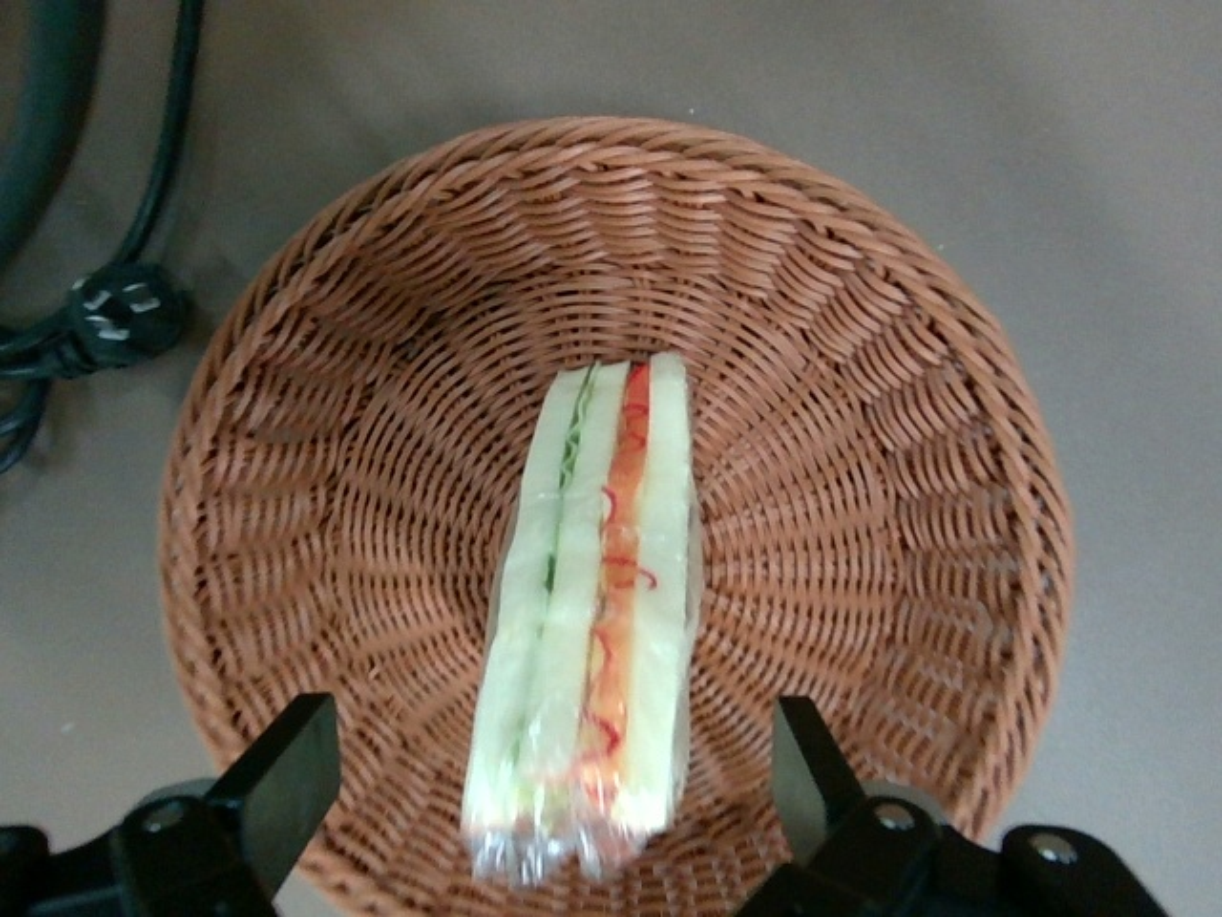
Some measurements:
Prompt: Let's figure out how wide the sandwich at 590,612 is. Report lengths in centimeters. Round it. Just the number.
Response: 6

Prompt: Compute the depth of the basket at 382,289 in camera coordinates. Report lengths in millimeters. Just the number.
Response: 251

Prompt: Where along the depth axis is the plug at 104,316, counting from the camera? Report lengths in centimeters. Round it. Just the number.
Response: 27

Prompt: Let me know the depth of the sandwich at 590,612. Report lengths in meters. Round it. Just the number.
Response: 0.19

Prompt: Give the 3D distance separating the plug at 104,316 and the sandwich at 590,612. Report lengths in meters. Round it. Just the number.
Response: 0.21

